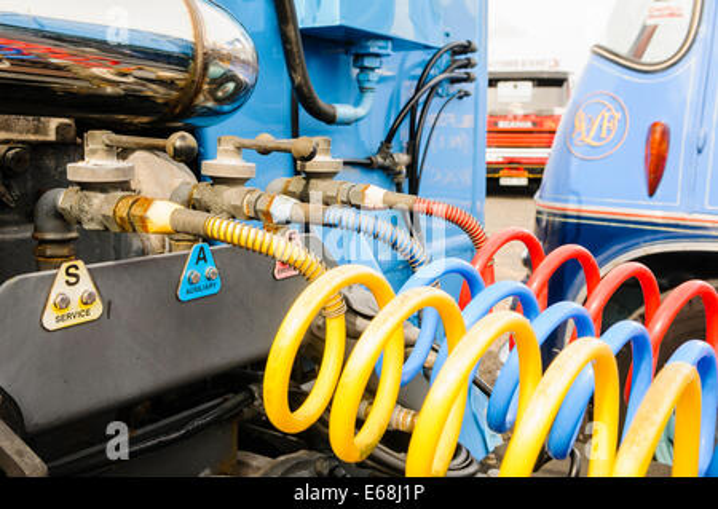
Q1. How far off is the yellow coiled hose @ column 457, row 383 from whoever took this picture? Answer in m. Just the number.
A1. 0.672

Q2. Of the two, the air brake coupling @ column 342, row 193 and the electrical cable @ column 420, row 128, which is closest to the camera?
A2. air brake coupling

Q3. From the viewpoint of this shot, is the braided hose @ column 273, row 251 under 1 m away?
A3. yes

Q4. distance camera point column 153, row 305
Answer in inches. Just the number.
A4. 29.0

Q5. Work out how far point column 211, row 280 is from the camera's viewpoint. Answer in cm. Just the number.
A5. 77.4

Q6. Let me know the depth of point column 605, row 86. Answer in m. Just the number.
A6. 1.389

